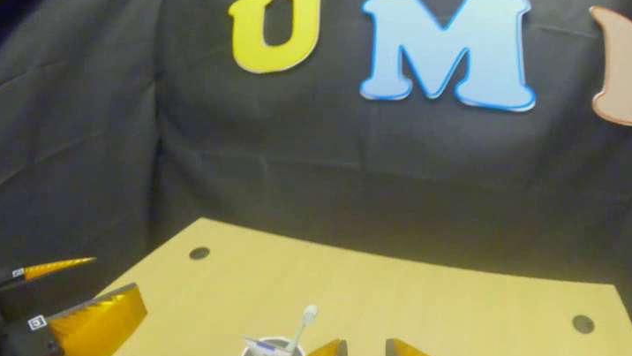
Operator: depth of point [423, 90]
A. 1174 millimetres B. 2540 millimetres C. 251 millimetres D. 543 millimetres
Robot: D.
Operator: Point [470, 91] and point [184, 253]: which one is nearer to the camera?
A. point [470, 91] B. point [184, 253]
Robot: A.
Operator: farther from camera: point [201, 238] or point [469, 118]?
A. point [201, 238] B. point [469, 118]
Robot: A.
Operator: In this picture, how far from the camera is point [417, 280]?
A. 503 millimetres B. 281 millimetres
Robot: A.
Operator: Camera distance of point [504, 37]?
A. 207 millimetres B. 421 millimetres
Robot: B.
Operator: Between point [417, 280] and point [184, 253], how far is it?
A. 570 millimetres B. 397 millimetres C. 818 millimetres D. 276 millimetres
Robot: A.
